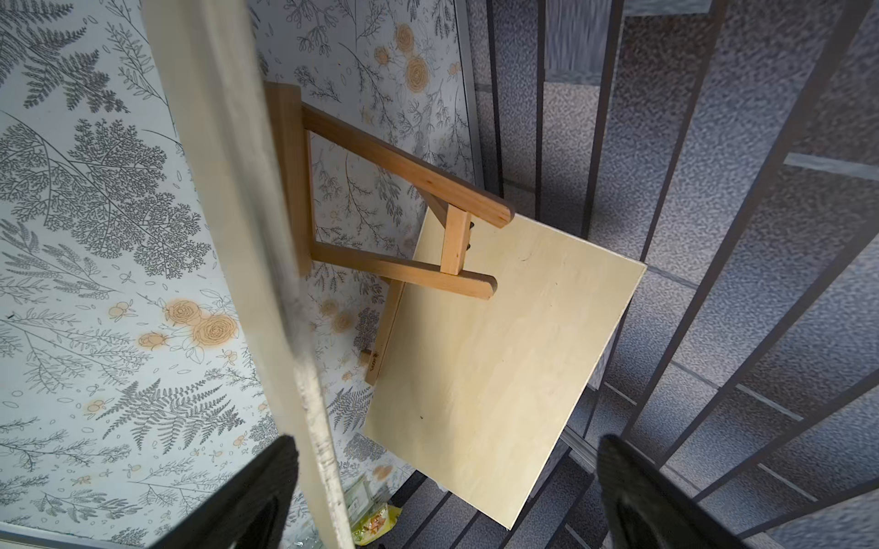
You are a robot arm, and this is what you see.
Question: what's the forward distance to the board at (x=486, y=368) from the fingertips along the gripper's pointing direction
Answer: ~11.6 inches

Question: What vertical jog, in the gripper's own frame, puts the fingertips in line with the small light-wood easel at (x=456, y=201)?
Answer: 0.8 inches up

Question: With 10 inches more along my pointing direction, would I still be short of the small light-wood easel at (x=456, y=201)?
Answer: Nope

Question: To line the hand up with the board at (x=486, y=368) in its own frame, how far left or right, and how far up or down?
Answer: 2.6 inches right / 9.7 inches down

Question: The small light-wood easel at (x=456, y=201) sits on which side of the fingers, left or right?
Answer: Right

